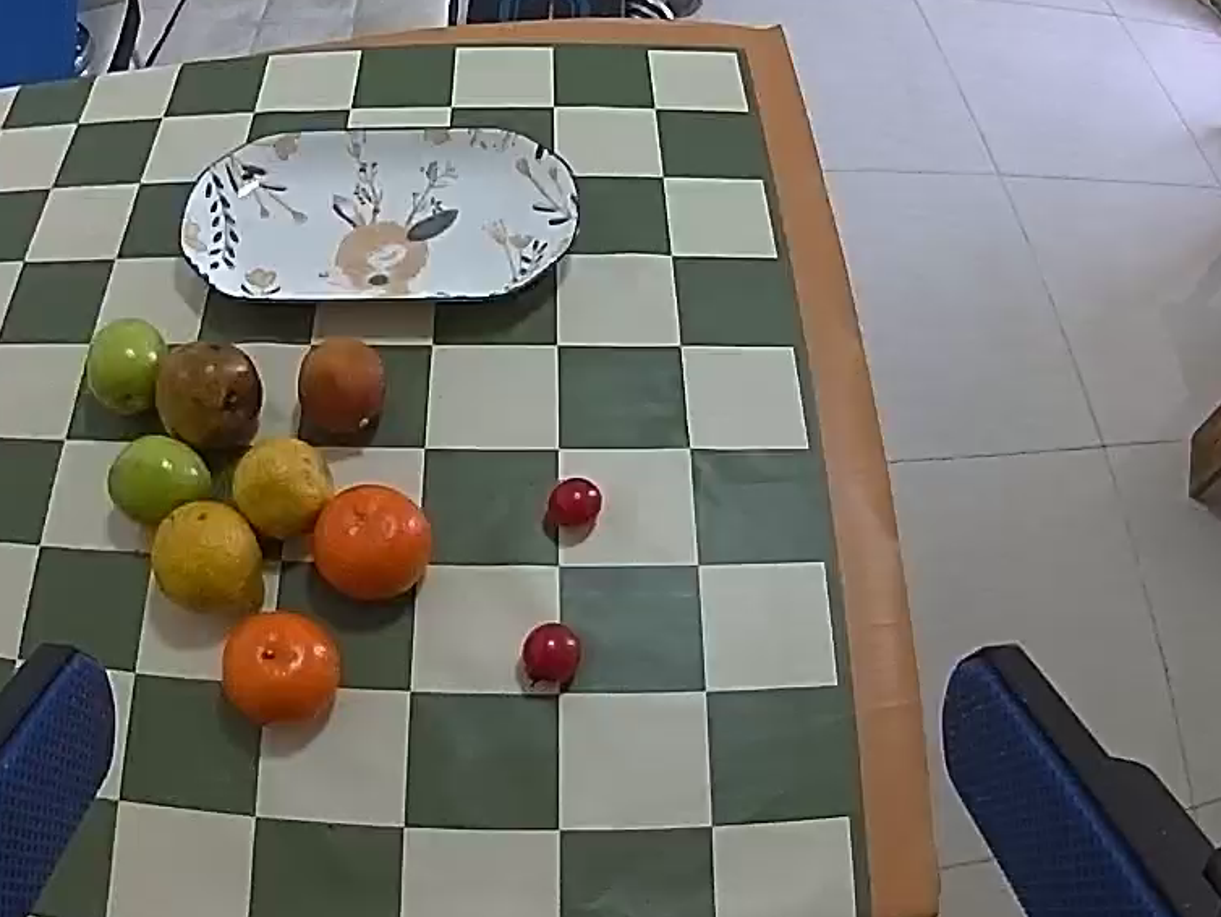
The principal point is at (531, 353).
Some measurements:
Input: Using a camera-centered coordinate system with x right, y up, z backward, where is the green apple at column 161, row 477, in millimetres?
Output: (-206, -63, -538)
